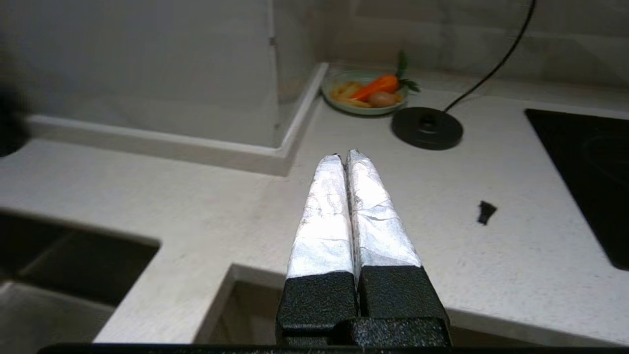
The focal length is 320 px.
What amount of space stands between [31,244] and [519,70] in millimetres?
1060

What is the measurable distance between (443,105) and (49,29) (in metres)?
0.745

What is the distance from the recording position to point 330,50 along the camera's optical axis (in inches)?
32.07

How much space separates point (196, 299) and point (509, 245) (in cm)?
41.6

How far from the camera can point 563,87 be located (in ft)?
2.449

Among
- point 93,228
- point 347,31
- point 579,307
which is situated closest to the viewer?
point 579,307

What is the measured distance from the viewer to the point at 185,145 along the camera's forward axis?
1.806 feet

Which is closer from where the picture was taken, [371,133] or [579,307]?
[579,307]

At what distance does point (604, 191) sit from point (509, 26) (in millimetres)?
404

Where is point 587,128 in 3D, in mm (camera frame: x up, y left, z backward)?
(112, -576, -669)

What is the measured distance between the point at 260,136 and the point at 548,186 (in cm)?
48.8

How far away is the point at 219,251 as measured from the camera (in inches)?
16.61

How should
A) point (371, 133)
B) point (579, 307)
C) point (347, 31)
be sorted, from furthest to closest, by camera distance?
point (347, 31) → point (371, 133) → point (579, 307)

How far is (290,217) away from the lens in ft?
1.542

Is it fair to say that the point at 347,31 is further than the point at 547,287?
Yes

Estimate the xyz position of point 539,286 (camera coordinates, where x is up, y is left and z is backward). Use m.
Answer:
(-0.131, -0.280, -0.394)

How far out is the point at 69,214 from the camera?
46.3 centimetres

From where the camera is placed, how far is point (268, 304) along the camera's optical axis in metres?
0.485

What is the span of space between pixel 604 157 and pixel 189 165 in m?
0.758

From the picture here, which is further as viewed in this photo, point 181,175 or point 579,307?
point 181,175

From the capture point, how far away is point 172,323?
0.348m

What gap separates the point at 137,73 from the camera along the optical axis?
1.636 feet

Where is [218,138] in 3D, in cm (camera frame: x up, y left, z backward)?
(7.3, 16.2, -54.3)
